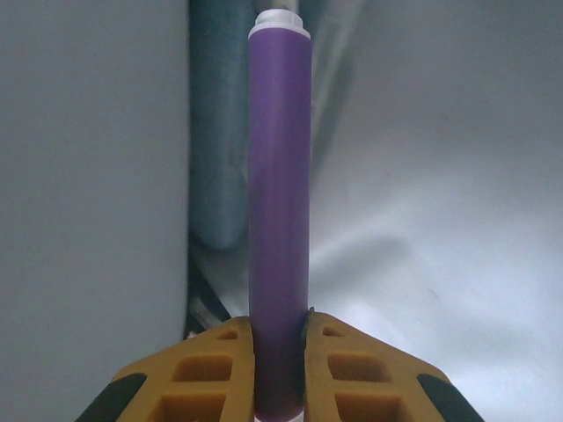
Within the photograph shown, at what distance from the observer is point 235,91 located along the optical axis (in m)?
0.176

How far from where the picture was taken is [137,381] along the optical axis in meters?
0.061

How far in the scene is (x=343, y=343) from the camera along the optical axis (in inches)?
2.96

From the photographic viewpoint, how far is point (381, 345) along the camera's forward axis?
74mm

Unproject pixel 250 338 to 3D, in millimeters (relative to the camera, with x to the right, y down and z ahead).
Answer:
(-7, 29, 78)

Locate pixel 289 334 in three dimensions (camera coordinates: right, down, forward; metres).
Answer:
(0.002, 0.029, 0.080)

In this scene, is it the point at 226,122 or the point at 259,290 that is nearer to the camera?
the point at 259,290

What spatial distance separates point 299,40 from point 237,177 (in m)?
0.121

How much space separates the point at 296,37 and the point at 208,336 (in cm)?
7.1

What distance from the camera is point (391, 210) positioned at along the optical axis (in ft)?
0.499

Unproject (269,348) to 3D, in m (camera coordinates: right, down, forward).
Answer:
(-0.002, 0.032, 0.079)

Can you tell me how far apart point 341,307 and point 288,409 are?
0.108 metres

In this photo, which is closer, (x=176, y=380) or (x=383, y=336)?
(x=176, y=380)

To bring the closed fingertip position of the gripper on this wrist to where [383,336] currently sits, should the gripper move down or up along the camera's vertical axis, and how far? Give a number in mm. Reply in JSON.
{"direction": "down", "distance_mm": 30}

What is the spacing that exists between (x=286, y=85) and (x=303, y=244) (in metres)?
0.037

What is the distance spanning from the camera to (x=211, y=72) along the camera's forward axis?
178mm

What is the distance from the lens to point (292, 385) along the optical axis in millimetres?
81

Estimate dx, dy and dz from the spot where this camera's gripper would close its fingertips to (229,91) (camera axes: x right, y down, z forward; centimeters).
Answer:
(-2.7, -9.4, 8.4)

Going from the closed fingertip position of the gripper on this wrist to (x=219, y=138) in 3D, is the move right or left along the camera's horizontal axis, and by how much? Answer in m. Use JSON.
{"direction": "left", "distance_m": 0.034}

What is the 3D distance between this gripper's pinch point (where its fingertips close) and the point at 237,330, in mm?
17

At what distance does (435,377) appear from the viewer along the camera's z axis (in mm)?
63

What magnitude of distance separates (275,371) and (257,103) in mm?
62

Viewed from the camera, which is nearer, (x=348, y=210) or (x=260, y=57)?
(x=260, y=57)

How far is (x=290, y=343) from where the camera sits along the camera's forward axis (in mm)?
80
